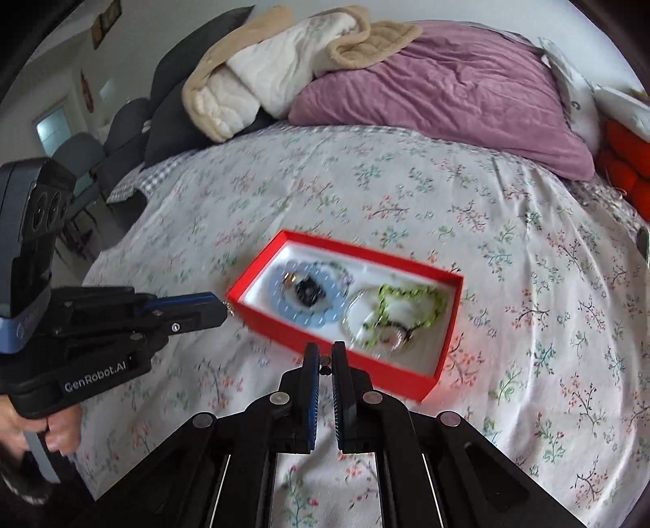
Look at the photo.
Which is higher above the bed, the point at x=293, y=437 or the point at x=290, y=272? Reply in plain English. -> It's the point at x=293, y=437.
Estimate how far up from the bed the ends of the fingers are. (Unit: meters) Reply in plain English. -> The tips are 0.076 m up.
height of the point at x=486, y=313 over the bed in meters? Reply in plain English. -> It's 0.000 m up.
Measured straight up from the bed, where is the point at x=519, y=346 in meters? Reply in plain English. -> Its height is 0.000 m.
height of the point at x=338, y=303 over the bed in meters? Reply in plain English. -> Its height is 0.034 m.
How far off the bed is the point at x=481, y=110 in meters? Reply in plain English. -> Its height is 0.087 m.
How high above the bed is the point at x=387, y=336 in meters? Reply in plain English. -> It's 0.028 m up.
